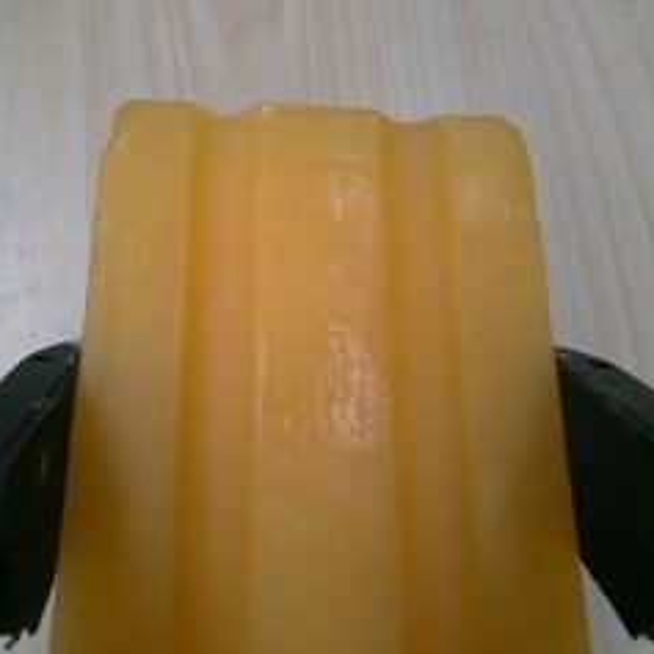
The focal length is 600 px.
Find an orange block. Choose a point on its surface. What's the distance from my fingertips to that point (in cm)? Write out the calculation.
Where the fingertips would meet: at (297, 365), depth ≈ 11.2 cm
Orange block: at (318, 509), depth ≈ 7.6 cm
Ahead = object depth − fingertip depth = 7.6 − 11.2 = -3.6 cm
Right of the fingertips ≈ 0.0 cm
Down from the fingertips ≈ 1.6 cm
Total distance = √(ahead² + right² + down²) = √((-3.6)² + 0.0² + 1.6²) = 3.9 cm
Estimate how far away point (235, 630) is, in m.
0.073
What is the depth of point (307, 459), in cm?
7.8
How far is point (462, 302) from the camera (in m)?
0.084
